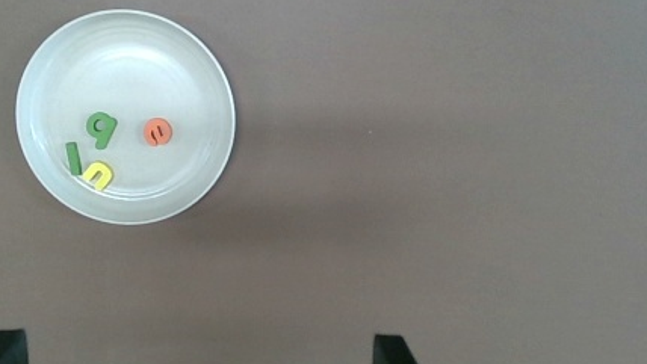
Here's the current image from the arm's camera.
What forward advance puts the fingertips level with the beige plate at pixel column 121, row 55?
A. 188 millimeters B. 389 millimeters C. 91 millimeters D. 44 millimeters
B. 389 millimeters
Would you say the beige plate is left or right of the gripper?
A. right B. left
B. left
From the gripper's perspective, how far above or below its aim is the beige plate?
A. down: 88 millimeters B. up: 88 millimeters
B. up: 88 millimeters
